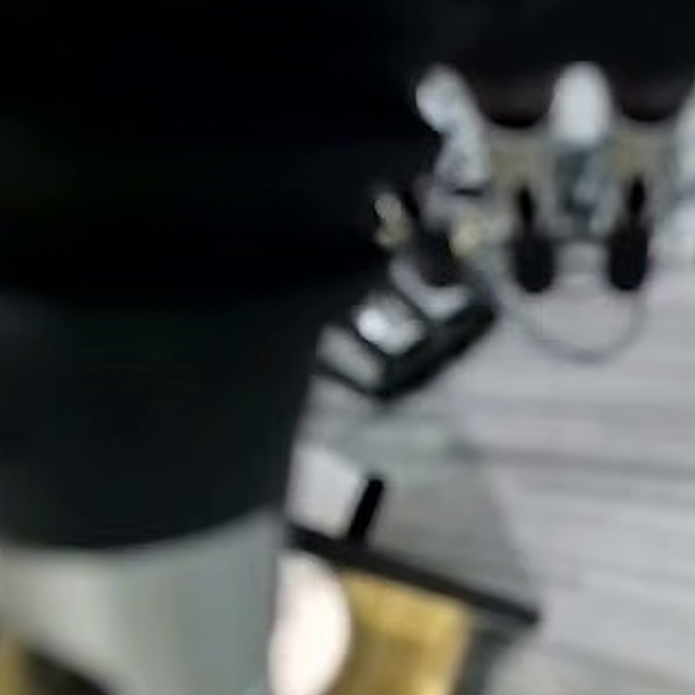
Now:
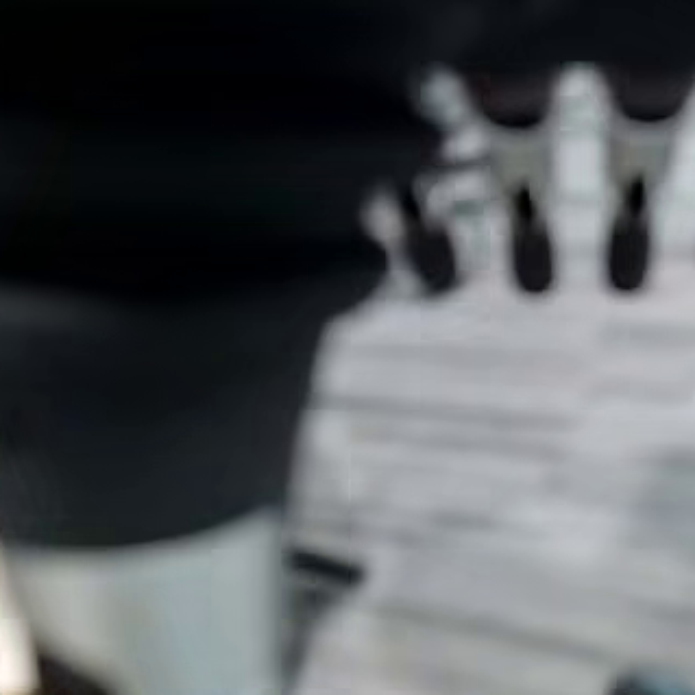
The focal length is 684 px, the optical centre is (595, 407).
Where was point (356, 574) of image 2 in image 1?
[531, 616]
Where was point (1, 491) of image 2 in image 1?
on the gripper
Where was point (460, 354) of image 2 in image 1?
[624, 407]
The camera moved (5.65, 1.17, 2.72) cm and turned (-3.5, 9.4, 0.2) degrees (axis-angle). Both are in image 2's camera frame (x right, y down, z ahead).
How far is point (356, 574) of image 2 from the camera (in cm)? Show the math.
Same point in image 1: (531, 616)
Lens distortion: small
With the camera's turn undone = (531, 616) rotated by (3.5, -9.4, -0.2) degrees = (418, 577)
Parallax in x = 418 - 356 = 62 px
Pixels from centre = 418 - 595 = -177 px
Depth = (focal length × move right - pixels from centre × move ahead) / parallax = (684 × 5.65 - (-177) × 2.72) / 62 = (3864.6 - (-481.44)) / 62 = 4346.04 / 62 = 70.1 cm
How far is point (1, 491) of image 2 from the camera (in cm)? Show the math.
Same point in image 1: it moves with the camera, so can't triangulate
Depth ≈ 10.8 cm
